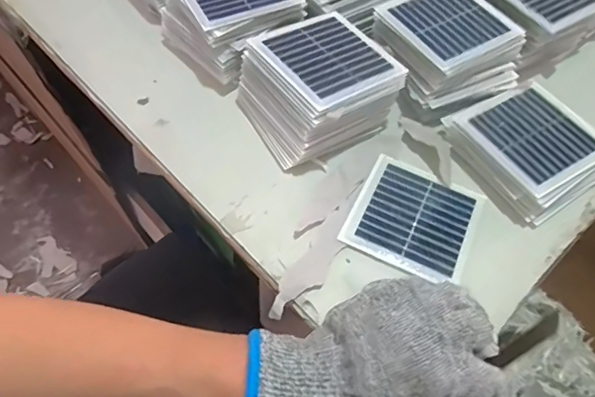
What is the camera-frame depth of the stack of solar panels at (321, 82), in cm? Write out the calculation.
Opposite edges: (251, 124), (398, 61)
Actual size across the line of sight ≈ 13.4 cm
Apparent size = √((398 − 251)² + (124 − 61)²) = 160 px
Focal length ≈ 480 px
Distance from the camera = focal length × actual size / apparent size = 480 × 13.4 / 160 = 40.2 cm
